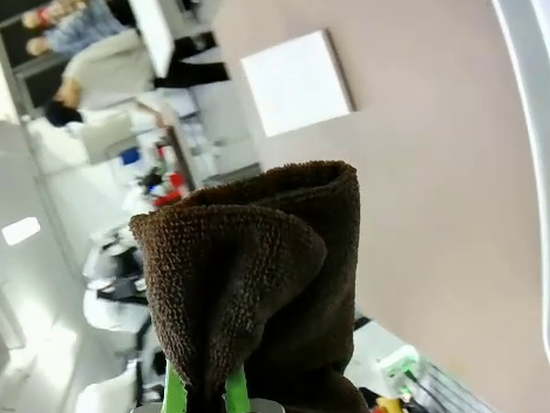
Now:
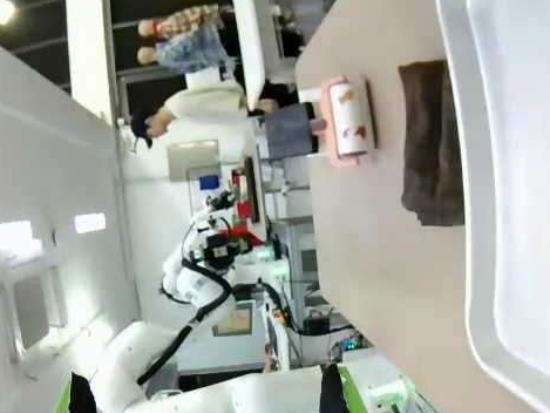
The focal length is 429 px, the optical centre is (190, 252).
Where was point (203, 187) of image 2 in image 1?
[125, 162]
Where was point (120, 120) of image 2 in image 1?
[25, 116]
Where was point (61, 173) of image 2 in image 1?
out of view
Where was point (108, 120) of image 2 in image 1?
[13, 120]
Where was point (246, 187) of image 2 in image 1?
[174, 157]
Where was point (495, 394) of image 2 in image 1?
out of view
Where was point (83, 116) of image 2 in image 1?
out of view
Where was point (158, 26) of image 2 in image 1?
[44, 13]
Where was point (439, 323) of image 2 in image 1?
[483, 321]
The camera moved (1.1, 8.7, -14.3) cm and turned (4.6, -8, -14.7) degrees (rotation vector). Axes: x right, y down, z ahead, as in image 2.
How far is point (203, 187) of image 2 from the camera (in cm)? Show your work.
Match in image 1: (125, 162)
Lens distortion: small
With the camera's turn undone = (125, 162) rotated by (-4.6, 8, 14.7) degrees = (205, 192)
Shift in y = 192 - 187 = 5 px, too small to triangulate
Depth ~ 626.7 cm
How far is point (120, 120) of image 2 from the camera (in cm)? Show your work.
Match in image 1: (25, 116)
Lens distortion: too large to triangulate
Depth ~ 638.9 cm
